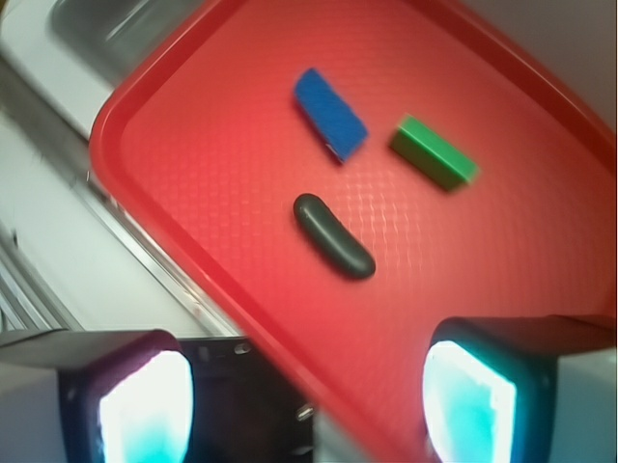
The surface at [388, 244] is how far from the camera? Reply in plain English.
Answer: In this image, the depth of the surface at [388, 244] is roughly 0.243 metres.
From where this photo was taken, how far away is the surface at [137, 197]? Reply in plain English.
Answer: Seen from the camera, the surface at [137, 197] lies at a depth of 0.245 metres.
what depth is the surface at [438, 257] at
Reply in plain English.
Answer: The depth of the surface at [438, 257] is 0.241 metres.
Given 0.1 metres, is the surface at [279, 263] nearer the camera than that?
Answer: No.
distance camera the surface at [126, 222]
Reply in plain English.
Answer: The range from the camera to the surface at [126, 222] is 0.244 metres.
